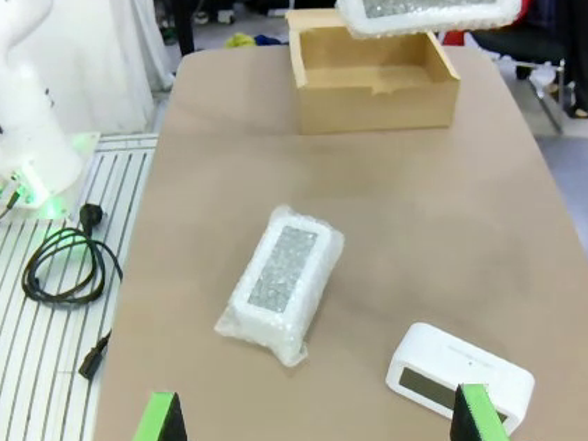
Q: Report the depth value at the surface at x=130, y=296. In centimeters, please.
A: 58.6 centimeters
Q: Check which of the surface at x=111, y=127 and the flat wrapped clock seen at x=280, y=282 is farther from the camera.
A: the surface at x=111, y=127
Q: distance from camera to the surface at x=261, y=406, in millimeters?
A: 490 millimeters
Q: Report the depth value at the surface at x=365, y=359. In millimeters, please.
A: 521 millimeters
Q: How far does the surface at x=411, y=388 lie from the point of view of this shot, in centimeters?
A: 46.8 centimeters
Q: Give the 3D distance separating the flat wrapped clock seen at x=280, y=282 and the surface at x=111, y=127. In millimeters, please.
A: 1816 millimeters
